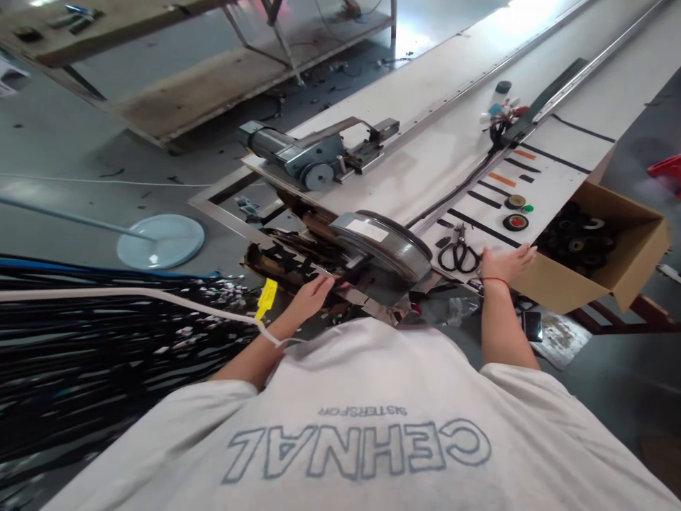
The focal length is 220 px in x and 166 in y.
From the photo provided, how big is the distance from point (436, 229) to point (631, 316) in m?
0.985

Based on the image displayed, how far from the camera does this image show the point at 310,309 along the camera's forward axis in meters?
0.436

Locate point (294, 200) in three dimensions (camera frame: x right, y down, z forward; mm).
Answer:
(-150, -253, 840)

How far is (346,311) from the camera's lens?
1.380 meters

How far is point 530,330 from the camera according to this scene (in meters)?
0.866

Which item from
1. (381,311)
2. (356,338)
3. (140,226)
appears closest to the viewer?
(356,338)

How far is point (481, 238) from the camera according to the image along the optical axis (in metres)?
0.500

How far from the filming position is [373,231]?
0.353 metres

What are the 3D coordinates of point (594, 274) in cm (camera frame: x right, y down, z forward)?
(90.8, 9.6, 61.3)

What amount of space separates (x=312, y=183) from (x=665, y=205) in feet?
8.477

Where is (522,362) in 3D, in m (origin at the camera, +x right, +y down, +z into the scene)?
(0.269, 0.213, 0.283)

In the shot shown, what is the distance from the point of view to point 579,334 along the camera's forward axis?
0.856 metres

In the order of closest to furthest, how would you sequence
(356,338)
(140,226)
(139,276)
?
(356,338)
(139,276)
(140,226)

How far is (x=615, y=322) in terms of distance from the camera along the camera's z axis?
0.723m

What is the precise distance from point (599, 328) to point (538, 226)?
3.234ft

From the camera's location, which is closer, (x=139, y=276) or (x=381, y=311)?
(x=381, y=311)

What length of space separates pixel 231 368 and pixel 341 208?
0.462 metres

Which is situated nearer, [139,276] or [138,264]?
[139,276]

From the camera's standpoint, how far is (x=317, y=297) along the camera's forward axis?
1.444ft

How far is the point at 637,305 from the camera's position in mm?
608

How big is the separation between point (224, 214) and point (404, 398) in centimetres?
68.2

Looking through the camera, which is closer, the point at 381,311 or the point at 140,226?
the point at 381,311

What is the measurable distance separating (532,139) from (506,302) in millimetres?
685
